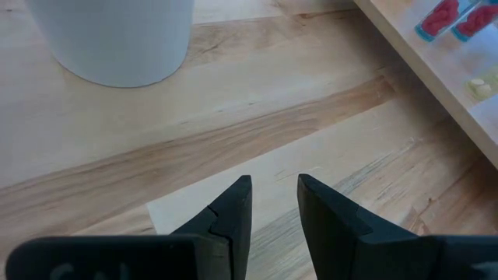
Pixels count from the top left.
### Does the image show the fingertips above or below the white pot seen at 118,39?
In the image, the fingertips are below the white pot seen at 118,39.

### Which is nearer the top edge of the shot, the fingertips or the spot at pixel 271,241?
The fingertips are closer to the top edge than the spot at pixel 271,241.

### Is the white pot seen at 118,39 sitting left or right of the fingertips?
Confirmed: left.

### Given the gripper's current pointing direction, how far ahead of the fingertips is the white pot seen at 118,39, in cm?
Still 4.4 centimetres.

